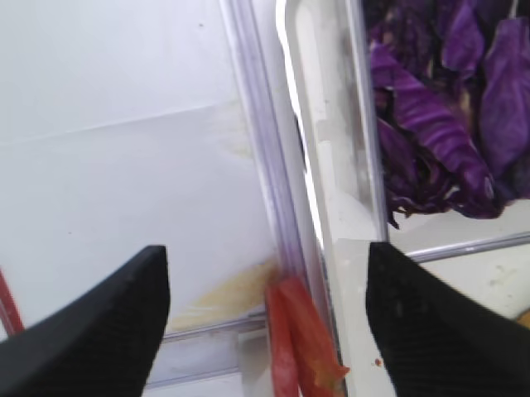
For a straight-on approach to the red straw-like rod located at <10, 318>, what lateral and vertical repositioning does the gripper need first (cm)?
left: 14.8; down: 9.1
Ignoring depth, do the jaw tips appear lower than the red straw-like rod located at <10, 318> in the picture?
no
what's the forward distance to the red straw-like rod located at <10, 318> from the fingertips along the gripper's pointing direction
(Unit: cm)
9.1
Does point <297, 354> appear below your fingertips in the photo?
yes
